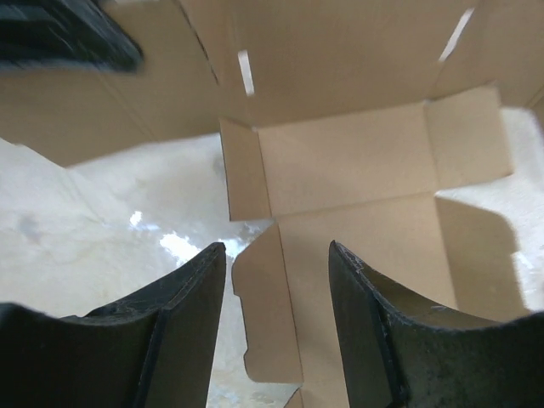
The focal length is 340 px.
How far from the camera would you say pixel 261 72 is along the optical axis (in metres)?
0.165

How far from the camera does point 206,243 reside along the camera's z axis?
0.226 m

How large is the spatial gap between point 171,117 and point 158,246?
0.090 metres

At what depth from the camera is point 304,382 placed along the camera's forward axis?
0.208 meters

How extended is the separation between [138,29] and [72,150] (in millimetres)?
115

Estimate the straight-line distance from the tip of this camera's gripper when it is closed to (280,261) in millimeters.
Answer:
67

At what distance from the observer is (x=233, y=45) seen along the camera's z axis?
143 millimetres

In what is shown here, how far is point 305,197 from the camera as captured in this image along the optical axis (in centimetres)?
21.9

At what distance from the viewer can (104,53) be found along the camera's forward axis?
0.423 ft

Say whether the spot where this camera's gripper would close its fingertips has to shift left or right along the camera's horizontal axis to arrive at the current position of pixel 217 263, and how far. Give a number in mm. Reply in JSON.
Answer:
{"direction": "left", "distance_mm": 22}

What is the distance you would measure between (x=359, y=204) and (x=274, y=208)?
0.055 metres

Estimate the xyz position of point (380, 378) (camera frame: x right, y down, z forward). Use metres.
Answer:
(0.023, 0.038, 0.074)

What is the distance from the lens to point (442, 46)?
6.28 inches

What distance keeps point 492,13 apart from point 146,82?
157mm

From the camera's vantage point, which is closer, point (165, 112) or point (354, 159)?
point (165, 112)

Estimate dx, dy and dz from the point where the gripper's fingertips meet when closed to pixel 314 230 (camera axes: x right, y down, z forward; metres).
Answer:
(0.024, -0.004, 0.067)

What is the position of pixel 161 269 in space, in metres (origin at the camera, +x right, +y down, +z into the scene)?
(-0.080, 0.042, 0.229)

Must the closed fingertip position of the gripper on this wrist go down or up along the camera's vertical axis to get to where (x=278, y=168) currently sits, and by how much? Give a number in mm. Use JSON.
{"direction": "up", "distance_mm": 45}

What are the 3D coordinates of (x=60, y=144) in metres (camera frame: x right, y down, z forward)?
(-0.130, -0.039, 0.197)

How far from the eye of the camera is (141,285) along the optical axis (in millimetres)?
230

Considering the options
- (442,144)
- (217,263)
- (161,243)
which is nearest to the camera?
(217,263)

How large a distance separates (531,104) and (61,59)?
251 mm

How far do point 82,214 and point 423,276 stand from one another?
0.782 feet

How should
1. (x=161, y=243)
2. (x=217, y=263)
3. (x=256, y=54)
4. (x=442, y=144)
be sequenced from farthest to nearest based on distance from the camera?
(x=161, y=243)
(x=442, y=144)
(x=256, y=54)
(x=217, y=263)

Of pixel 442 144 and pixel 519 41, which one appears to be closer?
pixel 519 41

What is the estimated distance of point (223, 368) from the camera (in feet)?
0.713
